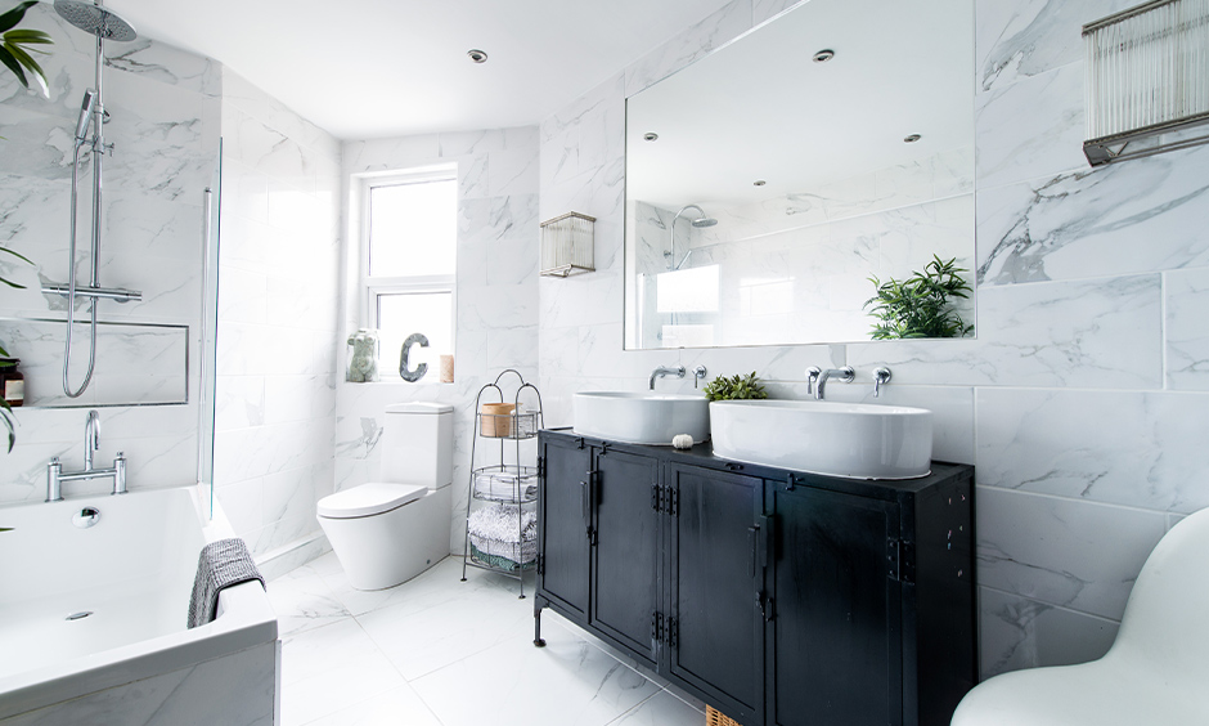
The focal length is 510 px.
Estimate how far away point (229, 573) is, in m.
1.376
